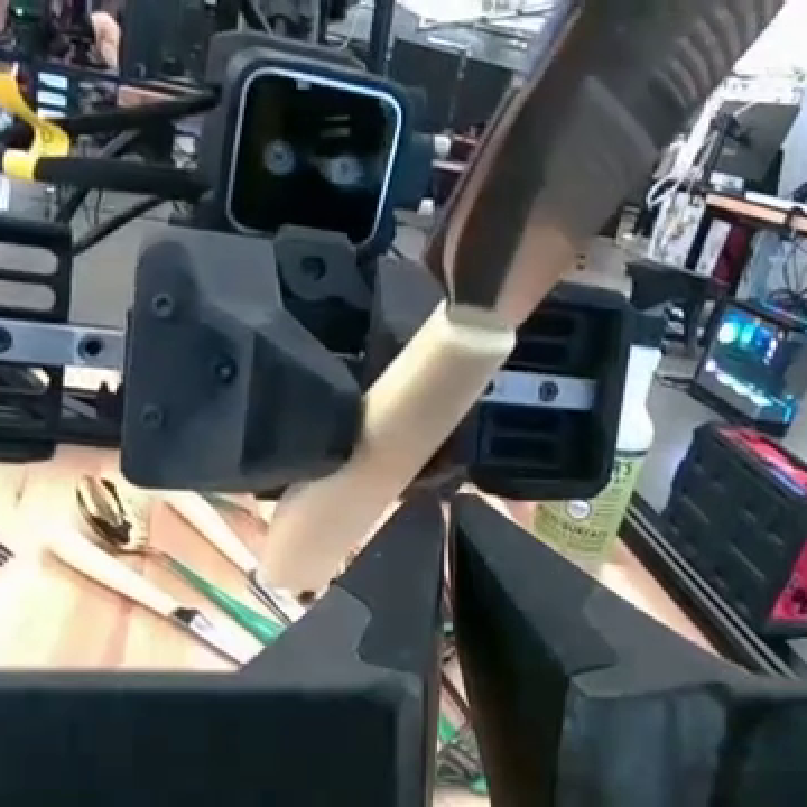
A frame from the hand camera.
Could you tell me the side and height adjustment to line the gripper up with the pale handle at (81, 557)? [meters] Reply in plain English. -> I'd say 0.207 meters to the left and 0.207 meters down.
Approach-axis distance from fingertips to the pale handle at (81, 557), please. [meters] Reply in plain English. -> Around 0.313 meters to go.
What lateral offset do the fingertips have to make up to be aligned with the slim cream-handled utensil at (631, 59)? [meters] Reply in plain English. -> Around 0.012 meters to the right.
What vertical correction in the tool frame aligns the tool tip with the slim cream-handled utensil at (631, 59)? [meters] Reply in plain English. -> Go 0.062 meters up.
